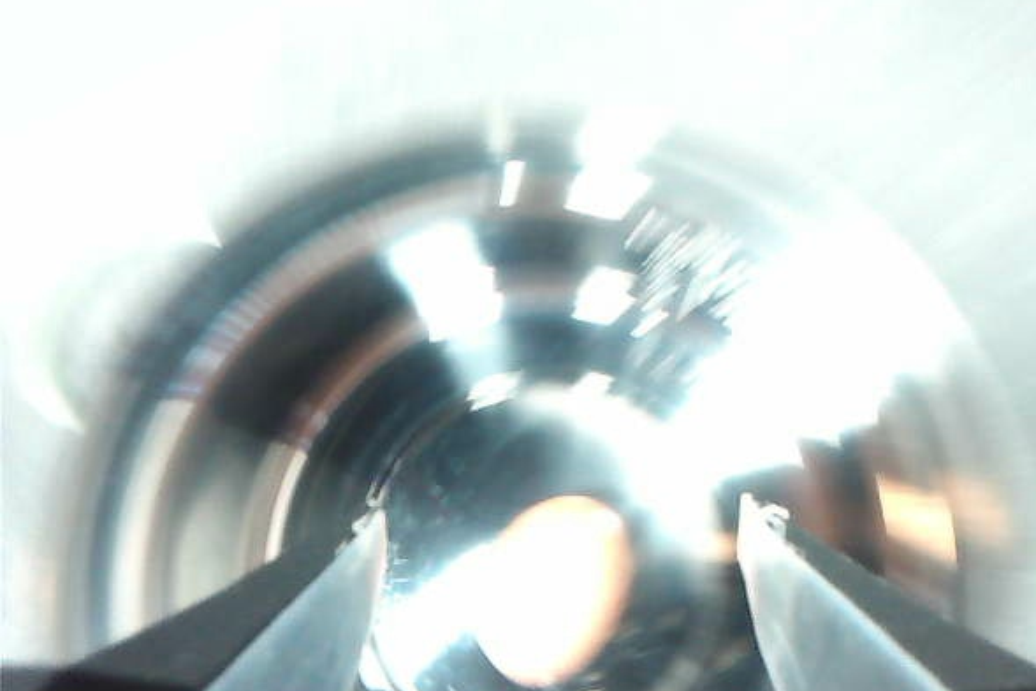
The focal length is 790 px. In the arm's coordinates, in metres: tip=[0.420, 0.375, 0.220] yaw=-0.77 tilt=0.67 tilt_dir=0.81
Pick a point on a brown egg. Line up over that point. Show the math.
Brown egg: at (560, 565)
Spot straight below the gripper: (574, 568)
Error right in the image ≈ -0.005 m
Error up in the image ≈ 0.001 m
Image right, in the arm's axes = (cos(yaw), sin(yaw)) = (cos(-0.77), sin(-0.77)) = (0.718, -0.696)
Image up, in the arm's axes = (-sin(yaw), cos(yaw)) = (0.696, 0.718)
Move = error right · image right + error up · image up = -0.005 · (0.718, -0.696) + 0.001 · (0.696, 0.718) = (-0.003, 0.004) m
New position = tip + move = (0.420, 0.375) + (-0.003, 0.004) = (0.417, 0.379) m
Length of the move = √((-0.003)² + 0.004²) = 0.005 m
Lined up before the move (within 0.02 m)? 0.005 < 0.02, so yes
